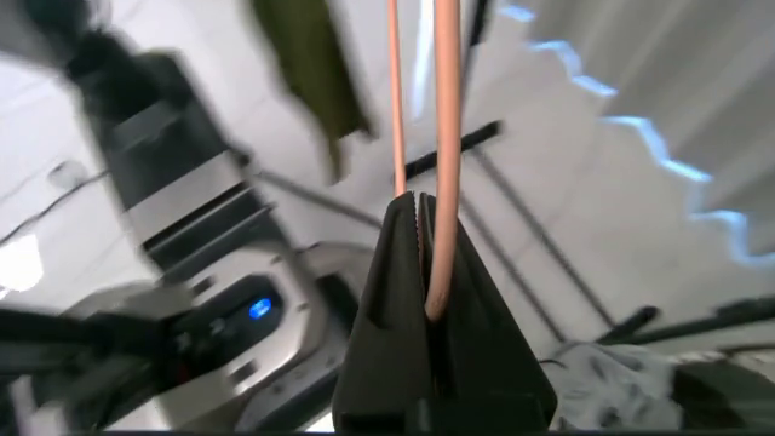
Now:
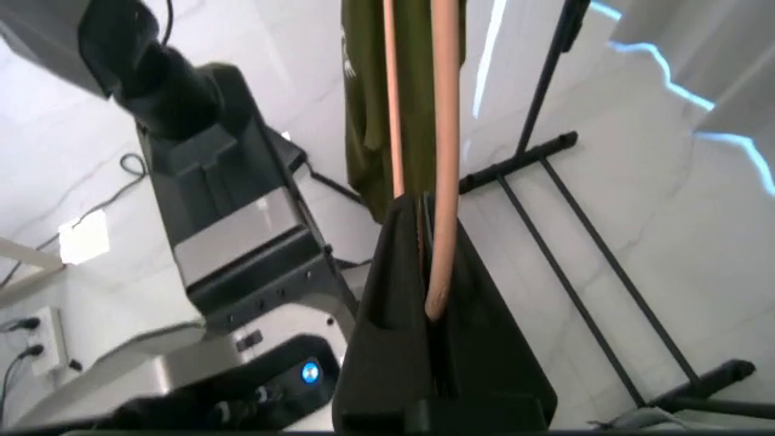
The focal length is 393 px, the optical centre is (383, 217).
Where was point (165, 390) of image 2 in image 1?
hidden
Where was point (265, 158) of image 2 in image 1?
[206, 129]
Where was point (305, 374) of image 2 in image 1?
[257, 309]
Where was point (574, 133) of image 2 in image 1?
[501, 122]
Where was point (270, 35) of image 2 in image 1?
[206, 42]
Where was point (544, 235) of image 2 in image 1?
[479, 215]
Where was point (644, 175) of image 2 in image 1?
[562, 155]
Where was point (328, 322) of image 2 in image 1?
[276, 261]
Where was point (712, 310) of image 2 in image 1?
[625, 268]
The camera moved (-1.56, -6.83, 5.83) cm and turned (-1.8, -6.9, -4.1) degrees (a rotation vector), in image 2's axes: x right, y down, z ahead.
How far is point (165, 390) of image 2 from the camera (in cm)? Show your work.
Match in image 1: hidden, so can't triangulate
Depth by eye ~ 33.4 cm
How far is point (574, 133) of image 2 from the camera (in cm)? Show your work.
Match in image 1: (501, 122)
Lens distortion: small
Without the rotation = (501, 122) rotated by (1.8, 6.9, 4.1) degrees = (563, 115)
Parallax in y = 115 - 133 = -18 px
Pixels from centre = 115 - 217 = -102 px
Depth = (focal length * move down - pixels from centre * move ahead) / parallax = (393 * (-6.83) - (-102) * 5.83) / (-18) = (-2684.19 - (-594.66)) / (-18) = -2089.53 / (-18) = 116.1 cm
